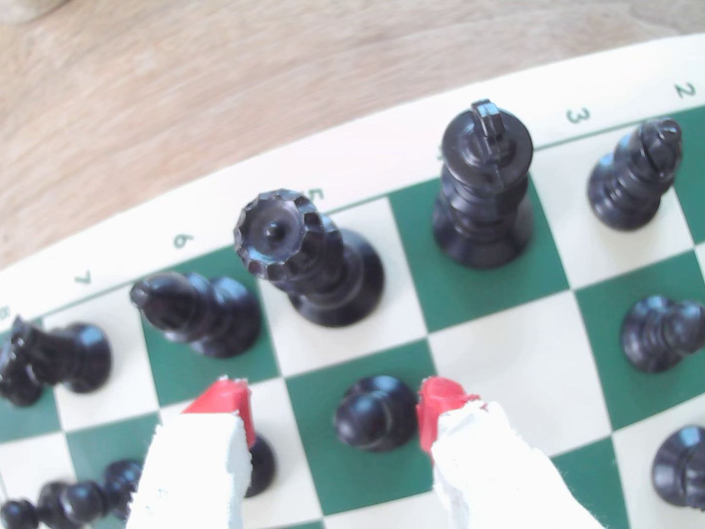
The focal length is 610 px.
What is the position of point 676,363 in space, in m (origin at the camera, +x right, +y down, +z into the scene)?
(0.080, 0.024, 0.128)

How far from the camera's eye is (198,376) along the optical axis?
15.2 cm

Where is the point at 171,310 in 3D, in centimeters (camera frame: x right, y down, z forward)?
(-3.7, 0.9, 11.9)

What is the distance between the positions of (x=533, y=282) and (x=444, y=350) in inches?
1.07

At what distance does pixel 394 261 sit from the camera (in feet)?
0.485

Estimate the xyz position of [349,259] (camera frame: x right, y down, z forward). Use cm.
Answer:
(-0.1, -0.1, 13.6)

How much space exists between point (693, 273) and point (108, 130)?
0.176m

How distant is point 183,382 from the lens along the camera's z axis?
15.2cm

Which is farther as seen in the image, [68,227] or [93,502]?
[68,227]

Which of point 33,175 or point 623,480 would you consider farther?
point 33,175

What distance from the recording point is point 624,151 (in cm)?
11.5

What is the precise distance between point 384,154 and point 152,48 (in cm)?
8.9

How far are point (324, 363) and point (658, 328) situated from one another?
81 mm

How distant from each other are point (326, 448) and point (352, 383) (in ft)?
0.058

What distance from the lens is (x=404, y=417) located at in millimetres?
133

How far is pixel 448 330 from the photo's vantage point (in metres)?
0.142

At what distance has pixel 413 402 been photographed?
138mm

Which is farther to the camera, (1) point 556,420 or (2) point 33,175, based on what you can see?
(2) point 33,175

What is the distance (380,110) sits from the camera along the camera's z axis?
0.517ft

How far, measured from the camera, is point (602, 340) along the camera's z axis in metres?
0.135
